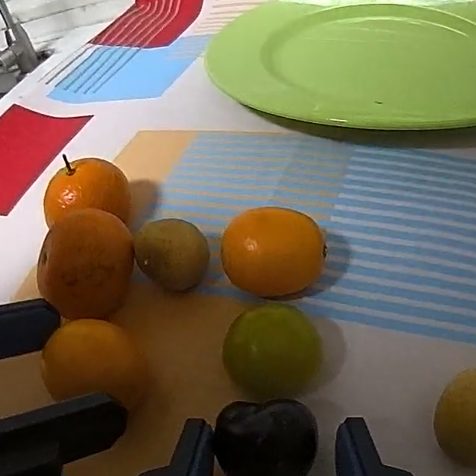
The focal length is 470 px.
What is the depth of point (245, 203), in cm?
19.8
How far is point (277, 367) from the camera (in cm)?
13.0
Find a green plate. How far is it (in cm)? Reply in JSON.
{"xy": [370, 55], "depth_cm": 25.8}
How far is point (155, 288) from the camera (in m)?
0.177
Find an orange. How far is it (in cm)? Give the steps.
Position in the image: (273, 251)
Edge pixels: (221, 252), (326, 252)
Size in pixels = 326 - 221 = 105 px
Real size ≈ 3.5 cm
Depth = focal length * real size / size in pixels = 470 * 3.5 / 105 = 15.7 cm
